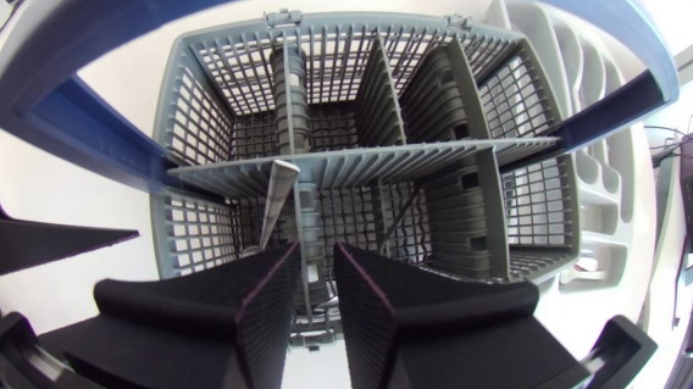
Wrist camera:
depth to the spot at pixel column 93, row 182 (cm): 19.5
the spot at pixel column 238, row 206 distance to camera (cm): 20.6
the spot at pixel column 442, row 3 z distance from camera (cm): 27.3
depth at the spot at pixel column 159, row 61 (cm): 22.0
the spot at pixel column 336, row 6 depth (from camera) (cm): 25.2
